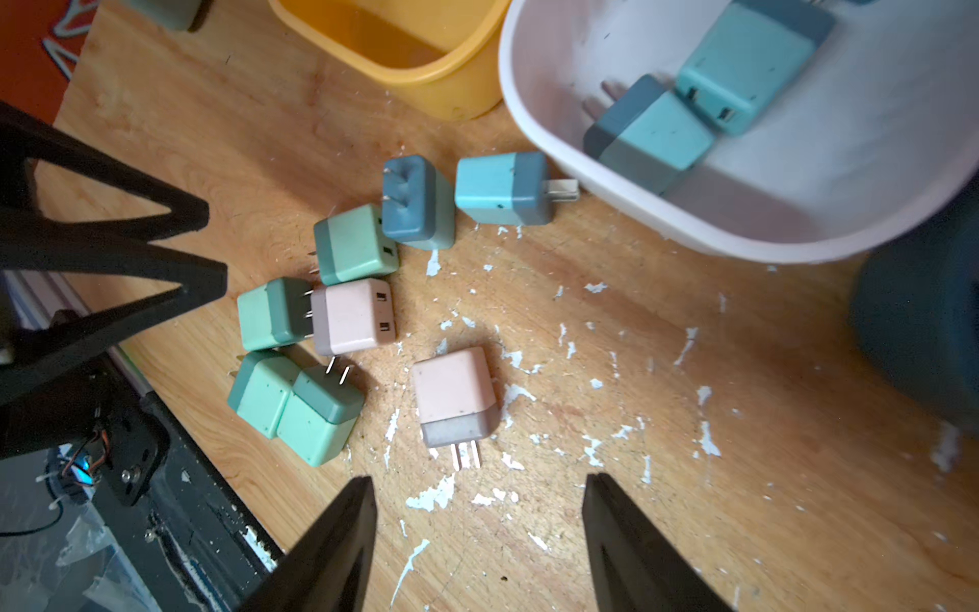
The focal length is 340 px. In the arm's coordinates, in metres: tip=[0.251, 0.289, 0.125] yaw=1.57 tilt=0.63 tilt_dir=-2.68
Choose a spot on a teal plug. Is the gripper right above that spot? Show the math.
Teal plug: at (324, 404)
Spot straight below the gripper: (539, 409)
Gap right in the picture ≈ -0.130 m
Gap up in the picture ≈ -0.001 m
Picture right, in the arm's axes = (cos(yaw), sin(yaw)) = (cos(1.57), sin(1.57)) = (0.001, 1.000)
Picture up, in the arm's axes = (-sin(yaw), cos(yaw)) = (-1.000, 0.001)
Move = gap right × picture right + gap up × picture up = -0.130 × (0.001, 1.000) + (-0.001) × (-1.000, 0.001) = (0.001, -0.130) m
Target = tip + move = (0.251, 0.289) + (0.001, -0.130) = (0.252, 0.159) m
Length of the move = √(0.001² + (-0.130)²) = 0.130 m
Lined up (within 0.02 m)? 0.130 ≥ 0.02, so no
